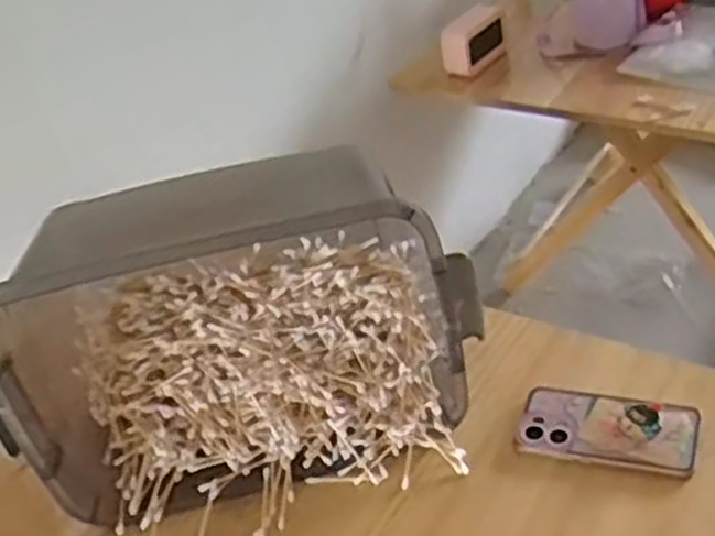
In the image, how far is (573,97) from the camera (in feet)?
4.677

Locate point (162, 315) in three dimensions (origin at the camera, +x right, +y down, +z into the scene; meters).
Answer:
(-0.180, 0.046, 0.850)

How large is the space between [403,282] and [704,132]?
1.921 ft

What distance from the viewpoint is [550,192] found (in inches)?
85.05

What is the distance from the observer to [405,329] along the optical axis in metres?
0.818

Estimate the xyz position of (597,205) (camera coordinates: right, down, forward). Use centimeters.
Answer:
(55.8, -14.7, 195.0)

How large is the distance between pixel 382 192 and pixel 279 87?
0.698 metres

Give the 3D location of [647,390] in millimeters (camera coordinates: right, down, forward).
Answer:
(277, 117, 789)

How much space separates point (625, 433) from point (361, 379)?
24.7 centimetres

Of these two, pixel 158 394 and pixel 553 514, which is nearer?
pixel 553 514

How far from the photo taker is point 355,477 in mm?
782

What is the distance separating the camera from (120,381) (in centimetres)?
85.3

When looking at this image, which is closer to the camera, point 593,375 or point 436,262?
point 436,262

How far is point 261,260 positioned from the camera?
86.5 centimetres

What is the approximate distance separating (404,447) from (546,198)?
57.73 inches

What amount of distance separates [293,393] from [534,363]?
241mm

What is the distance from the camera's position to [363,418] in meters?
0.789

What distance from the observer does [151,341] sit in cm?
83.9

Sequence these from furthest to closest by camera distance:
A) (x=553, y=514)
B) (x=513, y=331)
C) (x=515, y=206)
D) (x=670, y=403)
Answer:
(x=515, y=206) > (x=513, y=331) > (x=670, y=403) > (x=553, y=514)

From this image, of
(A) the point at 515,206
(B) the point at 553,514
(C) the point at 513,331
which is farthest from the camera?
(A) the point at 515,206

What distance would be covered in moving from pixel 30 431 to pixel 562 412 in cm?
45.7

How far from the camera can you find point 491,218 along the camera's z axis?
1983 mm
